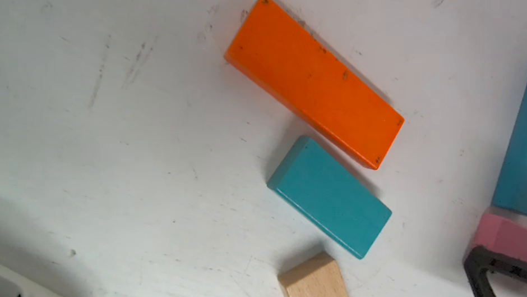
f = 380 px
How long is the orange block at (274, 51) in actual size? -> 8.8cm
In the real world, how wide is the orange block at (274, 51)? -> 3.0cm
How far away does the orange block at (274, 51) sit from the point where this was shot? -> 16.4cm
